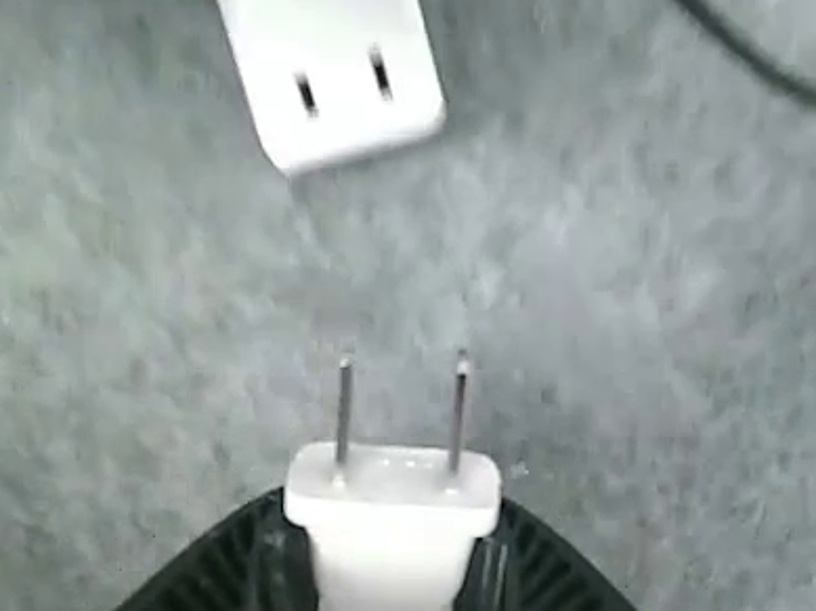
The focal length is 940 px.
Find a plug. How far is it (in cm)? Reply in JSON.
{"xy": [393, 517], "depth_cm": 11.0}
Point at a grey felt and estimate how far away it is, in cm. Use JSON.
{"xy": [53, 315], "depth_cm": 17.2}
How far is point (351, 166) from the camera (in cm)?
17.2
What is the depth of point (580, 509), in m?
0.202
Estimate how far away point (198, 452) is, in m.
0.185
